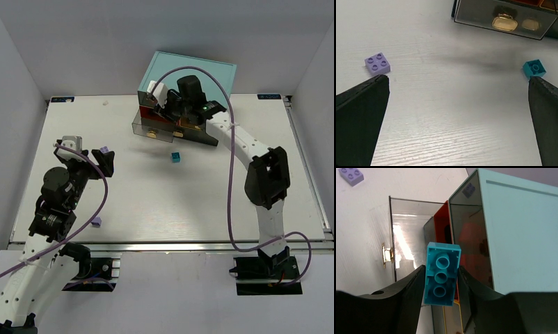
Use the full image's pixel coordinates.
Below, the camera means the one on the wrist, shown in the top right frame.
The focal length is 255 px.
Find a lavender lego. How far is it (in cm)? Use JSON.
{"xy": [377, 64], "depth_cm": 43.0}
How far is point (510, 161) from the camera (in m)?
0.402
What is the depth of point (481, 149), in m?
0.403
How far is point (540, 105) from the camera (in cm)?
12.5
